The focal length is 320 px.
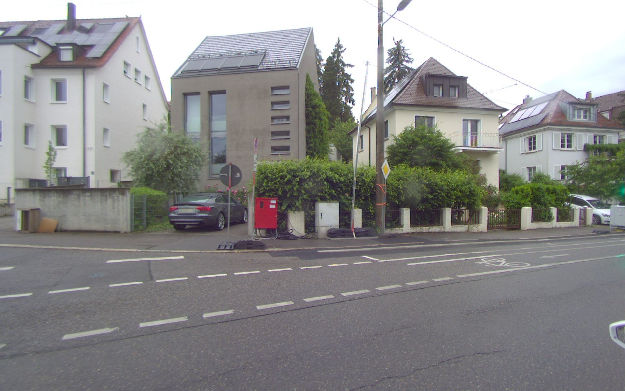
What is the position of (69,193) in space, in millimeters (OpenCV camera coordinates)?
(-8687, -145, 11346)

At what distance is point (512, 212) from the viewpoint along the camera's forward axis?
57.4 feet

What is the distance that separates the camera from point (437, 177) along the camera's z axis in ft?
46.7

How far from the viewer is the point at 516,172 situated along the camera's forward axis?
3419 centimetres

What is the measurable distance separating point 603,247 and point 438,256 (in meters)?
6.67

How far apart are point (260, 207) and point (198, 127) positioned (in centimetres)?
1099

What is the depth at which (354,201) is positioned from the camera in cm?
1225

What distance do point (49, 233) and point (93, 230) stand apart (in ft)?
4.47

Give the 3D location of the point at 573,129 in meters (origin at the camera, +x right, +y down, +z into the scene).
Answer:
(25.56, -6.45, 31.66)

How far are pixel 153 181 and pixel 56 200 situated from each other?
3830mm

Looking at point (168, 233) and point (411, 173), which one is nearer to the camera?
point (168, 233)

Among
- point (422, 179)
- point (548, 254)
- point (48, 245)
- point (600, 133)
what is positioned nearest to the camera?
point (48, 245)

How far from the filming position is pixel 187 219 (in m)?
11.4

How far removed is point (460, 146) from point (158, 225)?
20525 millimetres

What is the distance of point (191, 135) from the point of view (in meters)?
15.8

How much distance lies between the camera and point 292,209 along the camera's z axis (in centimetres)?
1095

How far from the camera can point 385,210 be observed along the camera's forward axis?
1319 centimetres

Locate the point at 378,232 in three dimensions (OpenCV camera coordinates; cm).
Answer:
(234, 123, 1189)

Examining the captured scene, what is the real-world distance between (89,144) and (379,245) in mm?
21338

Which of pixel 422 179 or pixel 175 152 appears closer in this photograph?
pixel 422 179

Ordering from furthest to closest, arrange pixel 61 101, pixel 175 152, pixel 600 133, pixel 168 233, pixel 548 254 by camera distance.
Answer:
pixel 600 133 → pixel 61 101 → pixel 175 152 → pixel 168 233 → pixel 548 254

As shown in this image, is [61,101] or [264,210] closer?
[264,210]

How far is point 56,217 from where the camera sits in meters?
11.4
